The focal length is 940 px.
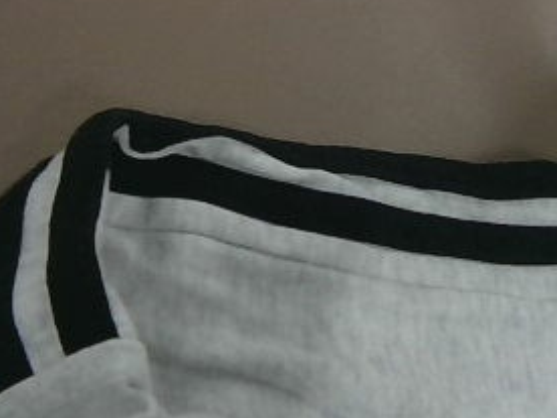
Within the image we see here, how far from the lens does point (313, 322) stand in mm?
232

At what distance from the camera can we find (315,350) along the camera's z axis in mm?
228

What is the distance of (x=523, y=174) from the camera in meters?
0.264

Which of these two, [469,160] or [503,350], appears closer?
[503,350]

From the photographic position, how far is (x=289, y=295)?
9.16 inches

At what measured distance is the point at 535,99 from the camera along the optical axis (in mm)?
281

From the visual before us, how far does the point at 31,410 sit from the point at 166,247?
0.052 m

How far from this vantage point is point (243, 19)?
10.28 inches

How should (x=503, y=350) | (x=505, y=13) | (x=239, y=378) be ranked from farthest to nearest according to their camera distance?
(x=505, y=13), (x=503, y=350), (x=239, y=378)

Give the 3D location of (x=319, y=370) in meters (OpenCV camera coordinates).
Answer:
(0.010, 0.038, 0.226)

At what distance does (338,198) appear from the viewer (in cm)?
24.5

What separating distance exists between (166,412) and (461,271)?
0.085 metres

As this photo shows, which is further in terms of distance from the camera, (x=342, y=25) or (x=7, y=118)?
(x=342, y=25)

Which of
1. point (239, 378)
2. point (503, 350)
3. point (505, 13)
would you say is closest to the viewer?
point (239, 378)

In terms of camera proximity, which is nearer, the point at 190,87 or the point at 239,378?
the point at 239,378

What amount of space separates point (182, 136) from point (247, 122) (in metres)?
0.019

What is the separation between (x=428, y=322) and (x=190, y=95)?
0.278 ft

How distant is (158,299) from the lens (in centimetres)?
22.2

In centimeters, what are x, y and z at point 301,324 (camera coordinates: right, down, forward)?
(0.6, 2.8, 23.1)

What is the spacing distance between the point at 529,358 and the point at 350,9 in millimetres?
111

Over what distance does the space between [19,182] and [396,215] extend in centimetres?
9.5

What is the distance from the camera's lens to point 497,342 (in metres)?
0.243

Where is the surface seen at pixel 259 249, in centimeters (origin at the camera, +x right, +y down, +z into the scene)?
(-0.5, 1.0, 23.4)
